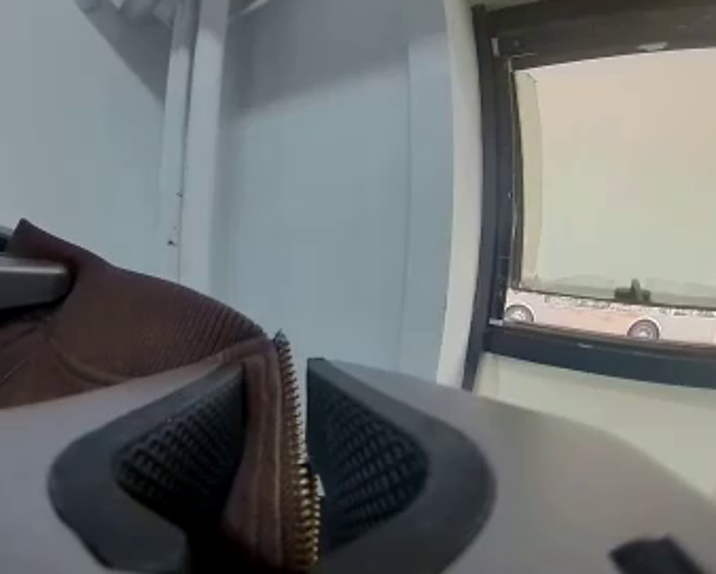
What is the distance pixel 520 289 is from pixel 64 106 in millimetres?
1712

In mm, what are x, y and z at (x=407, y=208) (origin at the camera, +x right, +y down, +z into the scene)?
(112, -166, 696)

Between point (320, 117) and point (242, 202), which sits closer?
point (320, 117)

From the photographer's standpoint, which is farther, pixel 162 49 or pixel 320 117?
pixel 162 49

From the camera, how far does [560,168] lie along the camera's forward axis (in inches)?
36.07

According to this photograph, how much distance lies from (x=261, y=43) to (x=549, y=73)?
895 mm

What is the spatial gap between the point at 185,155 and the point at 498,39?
96.6cm

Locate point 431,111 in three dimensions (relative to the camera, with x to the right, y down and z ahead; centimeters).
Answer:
(16.7, -35.3, 61.2)

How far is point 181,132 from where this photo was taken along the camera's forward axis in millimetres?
796

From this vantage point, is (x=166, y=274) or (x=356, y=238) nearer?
(x=356, y=238)

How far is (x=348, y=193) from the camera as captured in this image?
2.531ft

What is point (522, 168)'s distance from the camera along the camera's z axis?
0.87 m

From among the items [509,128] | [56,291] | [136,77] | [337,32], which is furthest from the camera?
[136,77]

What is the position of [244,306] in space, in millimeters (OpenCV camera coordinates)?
(-384, 76, 1074)

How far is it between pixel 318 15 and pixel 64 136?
0.98m

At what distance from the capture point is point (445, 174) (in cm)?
62.9

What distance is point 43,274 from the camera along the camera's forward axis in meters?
0.13

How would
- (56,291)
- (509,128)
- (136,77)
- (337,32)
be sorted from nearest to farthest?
(56,291), (337,32), (509,128), (136,77)

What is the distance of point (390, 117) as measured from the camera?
671 millimetres

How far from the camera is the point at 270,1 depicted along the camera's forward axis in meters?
0.77

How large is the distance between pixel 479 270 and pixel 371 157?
41.3 centimetres

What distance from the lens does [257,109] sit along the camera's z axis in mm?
887

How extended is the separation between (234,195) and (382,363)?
28.30 inches
